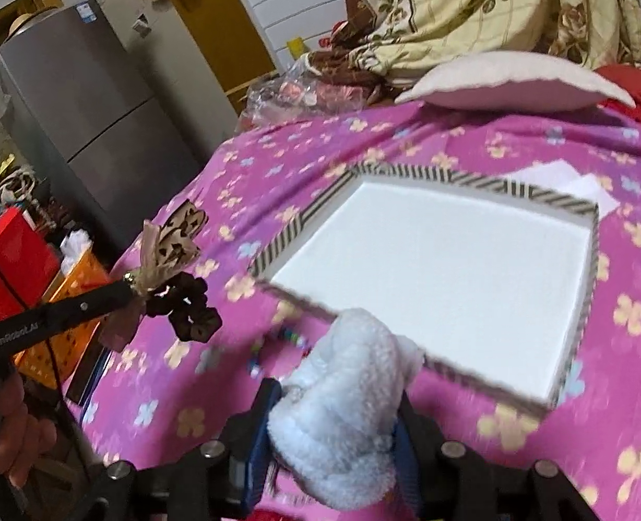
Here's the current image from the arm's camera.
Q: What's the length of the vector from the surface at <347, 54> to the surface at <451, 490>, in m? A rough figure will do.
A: Roughly 1.12 m.
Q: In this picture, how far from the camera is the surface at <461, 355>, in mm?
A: 229 mm or so.
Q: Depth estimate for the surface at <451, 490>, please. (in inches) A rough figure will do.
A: Roughly 2 in.
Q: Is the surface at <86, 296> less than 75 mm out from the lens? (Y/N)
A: N.
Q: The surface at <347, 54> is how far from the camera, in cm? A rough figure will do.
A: 89 cm or so.
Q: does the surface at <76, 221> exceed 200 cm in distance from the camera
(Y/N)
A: N.
